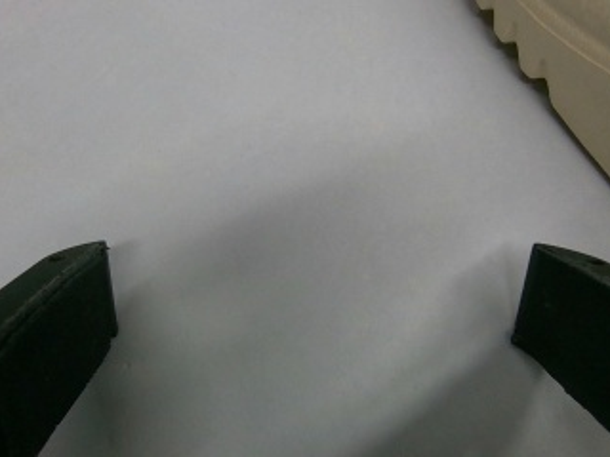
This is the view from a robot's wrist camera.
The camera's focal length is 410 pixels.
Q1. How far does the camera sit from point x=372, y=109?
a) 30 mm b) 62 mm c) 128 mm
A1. c

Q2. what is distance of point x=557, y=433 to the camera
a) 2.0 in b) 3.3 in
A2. b

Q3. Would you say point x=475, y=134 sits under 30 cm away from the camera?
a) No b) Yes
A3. b

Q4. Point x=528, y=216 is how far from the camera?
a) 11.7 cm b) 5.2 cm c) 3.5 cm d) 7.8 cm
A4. a

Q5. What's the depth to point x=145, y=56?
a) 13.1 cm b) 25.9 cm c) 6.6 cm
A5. a

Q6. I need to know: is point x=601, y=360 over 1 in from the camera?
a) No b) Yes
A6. b

